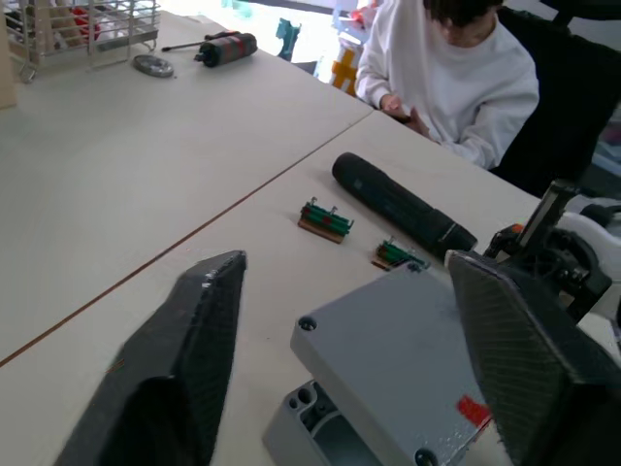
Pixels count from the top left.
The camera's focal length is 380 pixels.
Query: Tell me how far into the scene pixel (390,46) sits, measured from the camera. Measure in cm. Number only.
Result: 92.5
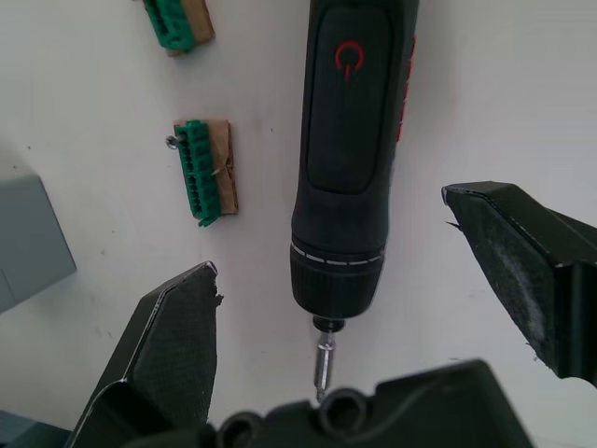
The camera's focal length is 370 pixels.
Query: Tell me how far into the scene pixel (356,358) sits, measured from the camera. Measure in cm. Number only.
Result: 17.7
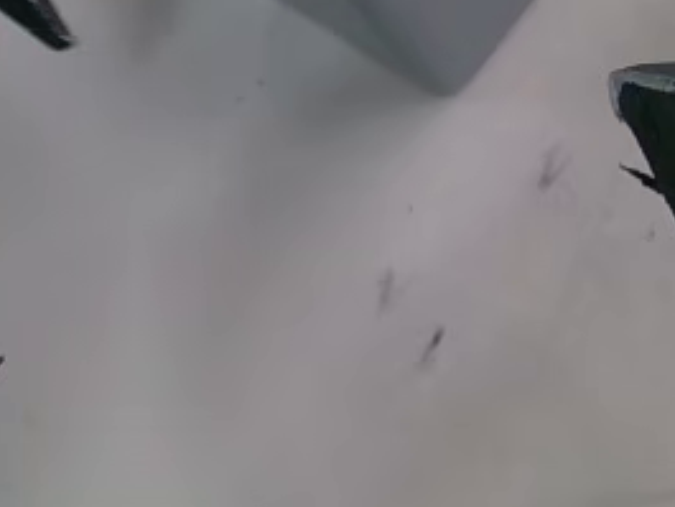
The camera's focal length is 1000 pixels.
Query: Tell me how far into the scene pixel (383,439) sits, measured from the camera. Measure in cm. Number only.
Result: 14.4
